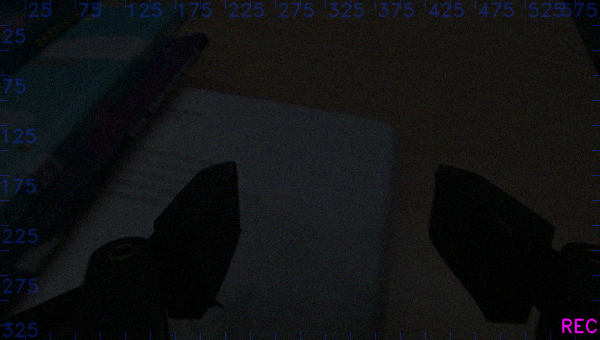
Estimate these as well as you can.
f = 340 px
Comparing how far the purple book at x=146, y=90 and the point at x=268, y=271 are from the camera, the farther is the purple book at x=146, y=90.
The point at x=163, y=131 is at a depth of 168 millimeters.
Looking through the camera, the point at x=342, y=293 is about 121 millimeters away.
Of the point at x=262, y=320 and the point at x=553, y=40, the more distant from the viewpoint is the point at x=553, y=40.
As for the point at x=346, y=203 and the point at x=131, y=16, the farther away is the point at x=131, y=16.
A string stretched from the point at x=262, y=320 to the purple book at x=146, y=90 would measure 127 millimeters.
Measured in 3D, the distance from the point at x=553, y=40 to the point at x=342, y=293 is 327 millimeters.
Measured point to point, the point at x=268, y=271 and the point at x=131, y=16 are 186 millimeters apart.
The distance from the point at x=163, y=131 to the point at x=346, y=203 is 97 millimeters.
